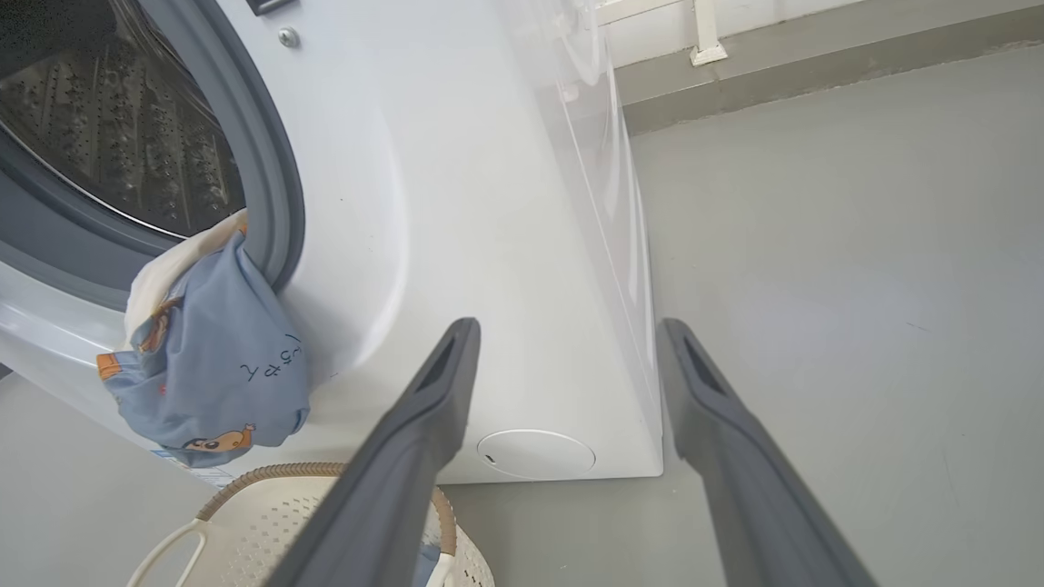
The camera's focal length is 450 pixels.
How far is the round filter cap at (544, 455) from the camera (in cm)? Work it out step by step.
Physical span ~ 10.3 cm
Endpoints: (478, 455), (594, 455)
Span in the image = 594 - 478 = 116 px
Distance from the camera = focal length * physical span / span in the image = 450 * 10.3 / 116 = 40.0 cm
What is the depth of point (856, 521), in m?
0.343
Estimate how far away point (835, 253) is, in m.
0.539
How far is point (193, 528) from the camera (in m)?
0.382
